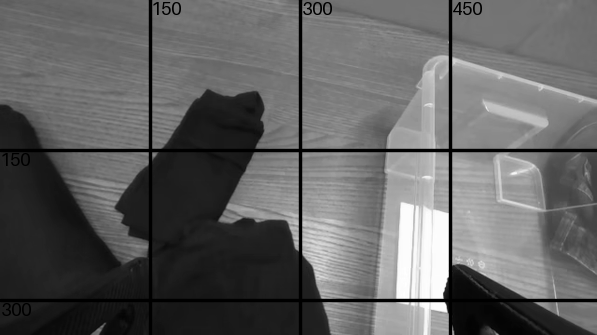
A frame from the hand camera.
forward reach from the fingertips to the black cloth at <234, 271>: 15.5 centimeters.
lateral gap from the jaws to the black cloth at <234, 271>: Left 6.4 centimeters.
